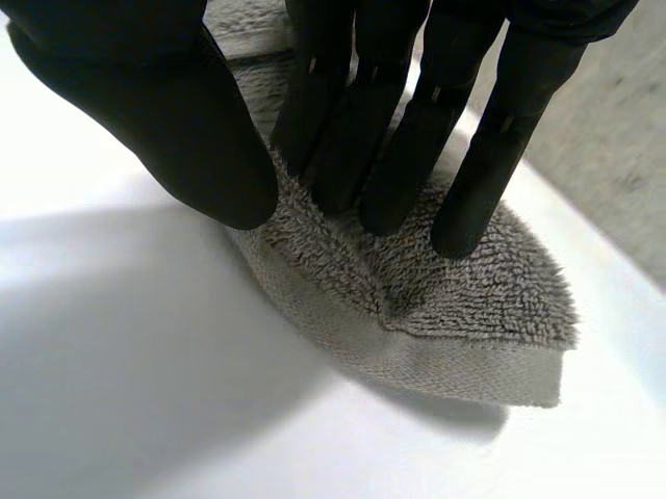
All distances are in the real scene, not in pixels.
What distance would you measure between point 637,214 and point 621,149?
0.092 meters

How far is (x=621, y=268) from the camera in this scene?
484mm

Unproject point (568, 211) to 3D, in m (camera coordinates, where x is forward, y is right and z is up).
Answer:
(0.541, 0.318, 0.046)

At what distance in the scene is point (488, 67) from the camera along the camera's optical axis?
2.110ft

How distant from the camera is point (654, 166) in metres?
0.537

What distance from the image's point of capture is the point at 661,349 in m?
0.333

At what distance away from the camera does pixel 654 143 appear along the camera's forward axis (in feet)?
1.751

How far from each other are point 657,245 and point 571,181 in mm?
138

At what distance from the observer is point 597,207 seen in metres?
0.583

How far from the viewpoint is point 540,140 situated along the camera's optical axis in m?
0.615

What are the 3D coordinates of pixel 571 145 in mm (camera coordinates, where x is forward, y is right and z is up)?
(591, 352, 147)

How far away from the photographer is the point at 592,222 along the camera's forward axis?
1.929 feet

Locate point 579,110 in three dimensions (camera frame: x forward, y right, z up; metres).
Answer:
(0.580, 0.356, 0.194)

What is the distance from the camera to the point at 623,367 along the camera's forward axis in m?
0.259
